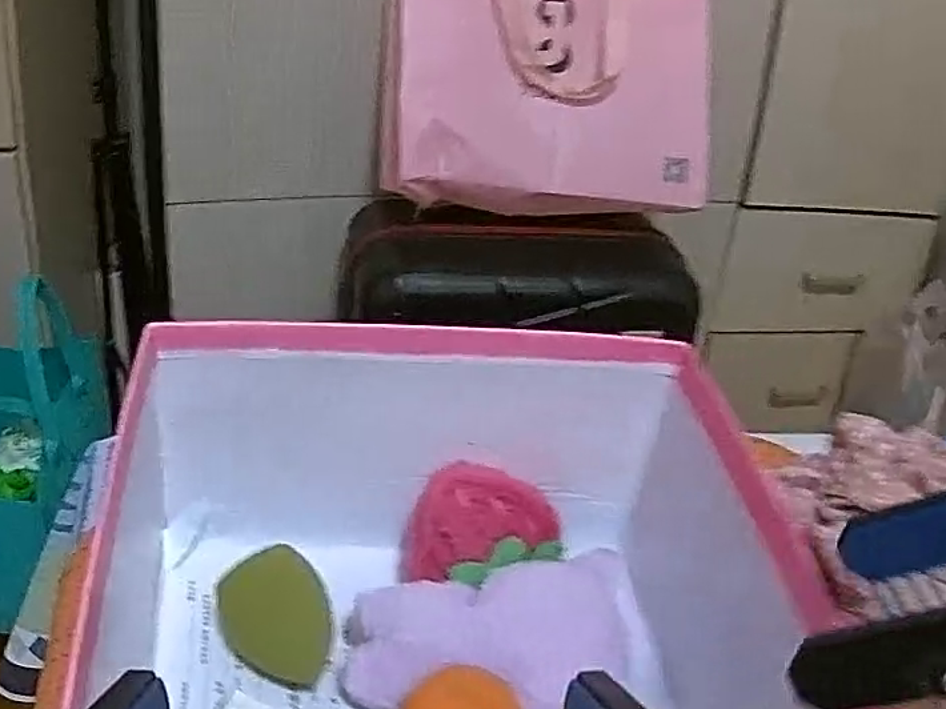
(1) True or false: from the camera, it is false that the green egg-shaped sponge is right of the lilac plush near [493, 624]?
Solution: True
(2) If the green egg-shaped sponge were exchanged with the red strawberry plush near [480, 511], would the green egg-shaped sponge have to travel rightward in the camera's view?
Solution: Yes
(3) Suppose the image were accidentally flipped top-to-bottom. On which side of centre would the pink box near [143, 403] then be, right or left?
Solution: Left
